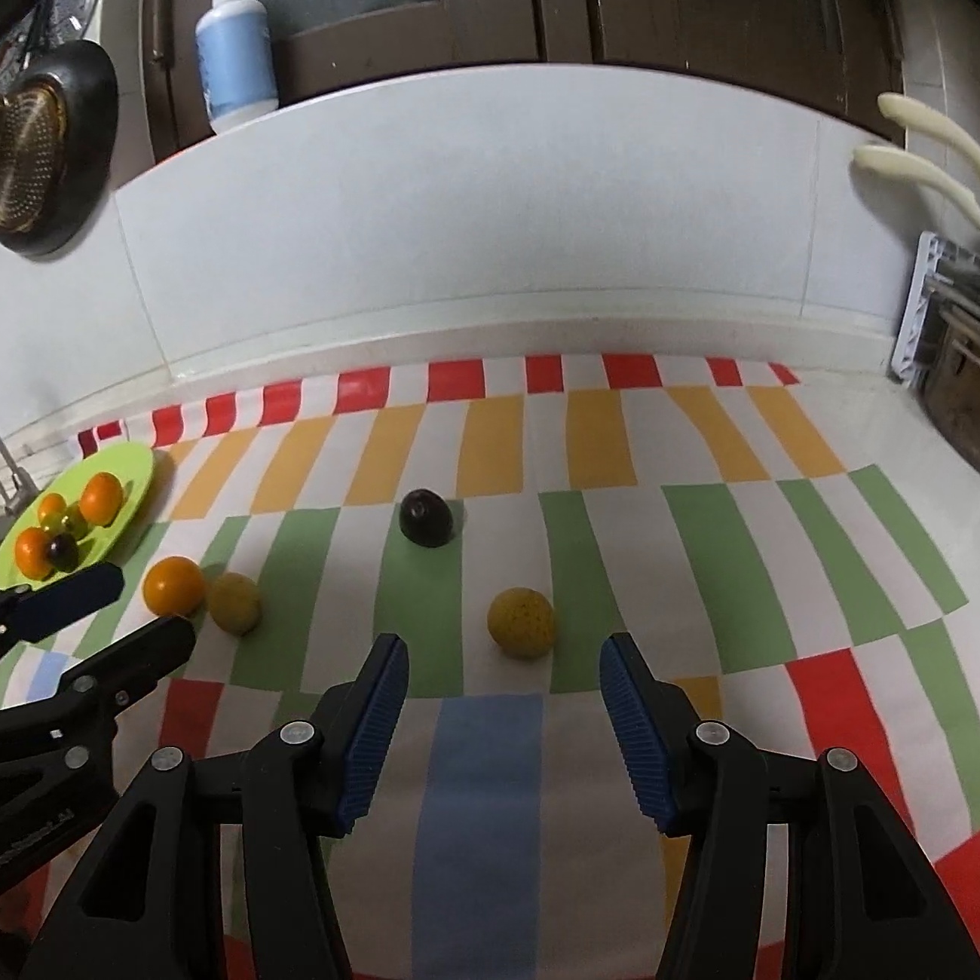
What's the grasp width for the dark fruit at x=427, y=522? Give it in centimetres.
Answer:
Somewhere near 2.6 cm.
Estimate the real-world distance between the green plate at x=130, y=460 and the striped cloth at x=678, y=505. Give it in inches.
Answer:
approx 16.4 in
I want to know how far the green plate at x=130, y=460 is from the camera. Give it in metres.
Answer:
The camera is 0.299 m from the green plate at x=130, y=460.
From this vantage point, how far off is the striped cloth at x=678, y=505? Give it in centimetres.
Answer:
Depth: 23.3 cm.
